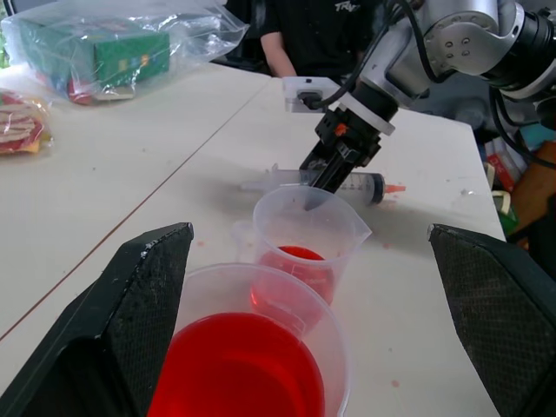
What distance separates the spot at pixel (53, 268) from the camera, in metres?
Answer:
0.263m from the camera.
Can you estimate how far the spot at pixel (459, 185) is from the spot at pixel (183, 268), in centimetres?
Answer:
45.9cm
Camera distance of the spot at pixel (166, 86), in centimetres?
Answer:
55.6cm.
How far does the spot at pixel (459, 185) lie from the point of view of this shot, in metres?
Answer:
The spot at pixel (459, 185) sits about 0.460m away.
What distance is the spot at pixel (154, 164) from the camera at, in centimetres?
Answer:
39.0cm or so.
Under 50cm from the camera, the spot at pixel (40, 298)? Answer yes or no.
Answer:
yes
